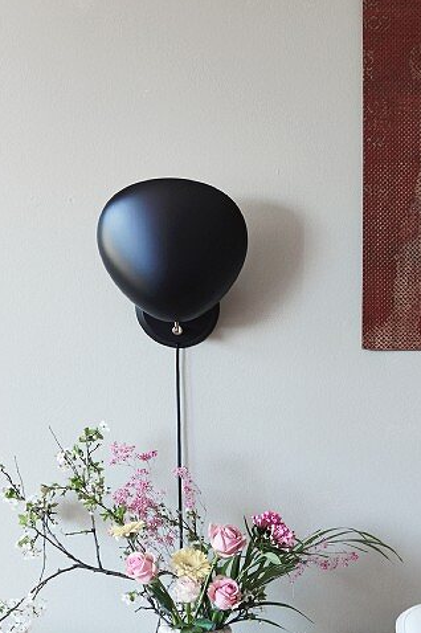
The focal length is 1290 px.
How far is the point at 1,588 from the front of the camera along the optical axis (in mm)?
2879

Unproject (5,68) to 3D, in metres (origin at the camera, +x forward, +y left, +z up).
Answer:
(2.94, 0.45, 0.55)

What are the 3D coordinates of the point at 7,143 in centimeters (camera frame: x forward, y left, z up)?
(293, 45, 38)

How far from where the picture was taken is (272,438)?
2.88 m

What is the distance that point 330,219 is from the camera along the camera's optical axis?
2.89 m

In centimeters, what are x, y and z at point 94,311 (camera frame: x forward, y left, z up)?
(290, 26, 1)

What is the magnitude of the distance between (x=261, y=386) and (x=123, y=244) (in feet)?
1.50

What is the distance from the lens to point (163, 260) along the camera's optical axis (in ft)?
8.75

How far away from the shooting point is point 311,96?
114 inches

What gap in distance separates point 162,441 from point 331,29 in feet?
3.26

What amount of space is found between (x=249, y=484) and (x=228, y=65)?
93 centimetres

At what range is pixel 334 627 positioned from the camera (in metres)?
2.84

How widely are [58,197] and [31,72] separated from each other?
0.28 metres

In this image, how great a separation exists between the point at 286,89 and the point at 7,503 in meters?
1.12

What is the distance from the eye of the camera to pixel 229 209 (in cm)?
274

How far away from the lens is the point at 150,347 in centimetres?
289

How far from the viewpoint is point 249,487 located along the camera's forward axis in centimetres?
287

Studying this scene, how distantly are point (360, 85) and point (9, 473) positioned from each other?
3.83ft
